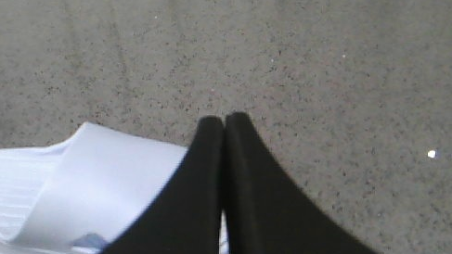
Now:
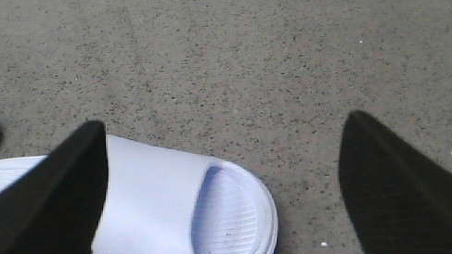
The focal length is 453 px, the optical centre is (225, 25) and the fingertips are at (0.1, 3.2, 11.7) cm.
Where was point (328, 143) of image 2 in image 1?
[309, 144]
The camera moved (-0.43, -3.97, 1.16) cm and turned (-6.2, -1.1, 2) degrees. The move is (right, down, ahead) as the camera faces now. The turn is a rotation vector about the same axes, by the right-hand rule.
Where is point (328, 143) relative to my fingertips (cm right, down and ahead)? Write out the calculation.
Same point in image 1: (309, 144)
Lens distortion: small
With the camera's turn undone = (309, 144) rotated by (6.2, 1.1, -2) degrees = (319, 90)
Disparity in y = 90 − 143 = -53 px
Pixels from centre = 90 − 25 = 65 px
Depth = (focal length × move down − pixels from centre × move ahead) ÷ disparity = (453 × (-3.97) − 65 × 1.16) ÷ (-53) = (-1798.41 − 75.4) ÷ (-53) = -1873.81 ÷ (-53) = 35.4 cm
Right of the camera = (x − centre x) × depth ÷ focal length = (328 − 225) × 35.4 ÷ 453 = 8.0 cm
Down from the camera = (y − centre y) × depth ÷ focal length = (143 − 25) × 35.4 ÷ 453 = 9.2 cm
From the fingertips = (right, down, depth) − fingertips = (8.0, 9.2, 35.4) − (0.1, 3.2, 11.7) = (7.9, 6.0, 23.7) cm
Between the fingers? no
